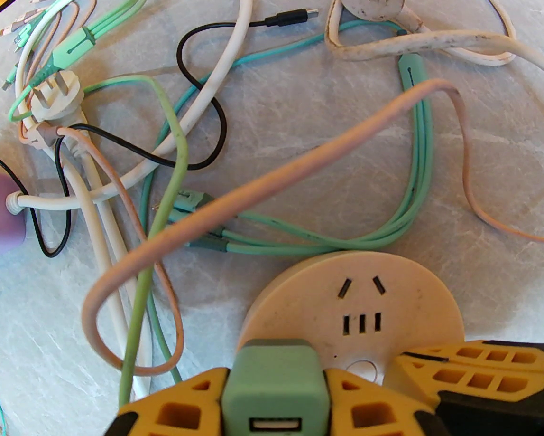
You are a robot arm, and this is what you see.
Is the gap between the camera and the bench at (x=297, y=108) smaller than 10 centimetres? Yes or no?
no

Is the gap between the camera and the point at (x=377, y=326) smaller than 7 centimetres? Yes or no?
no

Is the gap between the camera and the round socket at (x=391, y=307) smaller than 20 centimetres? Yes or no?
yes

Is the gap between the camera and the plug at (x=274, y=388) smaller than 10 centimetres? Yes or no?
yes

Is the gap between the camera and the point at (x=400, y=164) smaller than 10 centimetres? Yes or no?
no

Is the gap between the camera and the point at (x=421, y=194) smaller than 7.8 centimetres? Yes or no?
no

